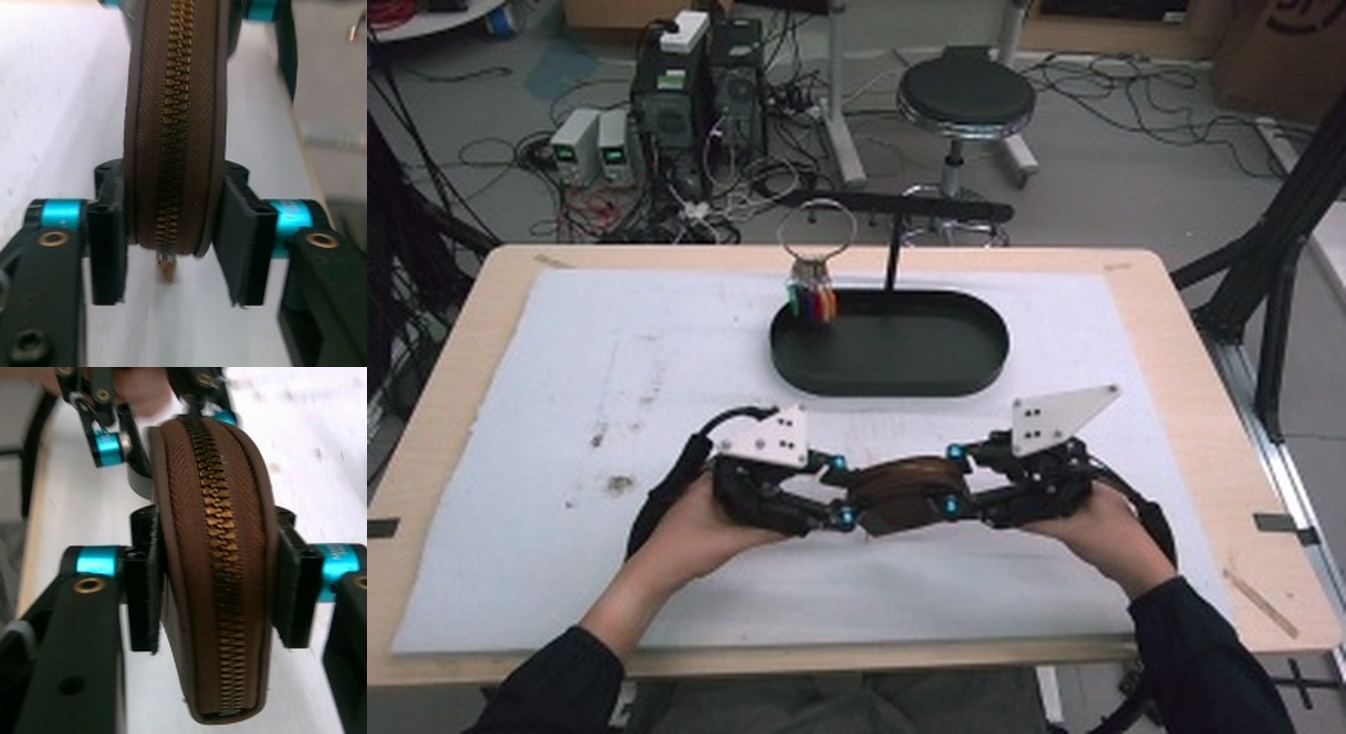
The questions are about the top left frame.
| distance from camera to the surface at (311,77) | 1.540m. |
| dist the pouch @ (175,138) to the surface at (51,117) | 0.200m. |
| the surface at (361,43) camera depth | 1.792m. |
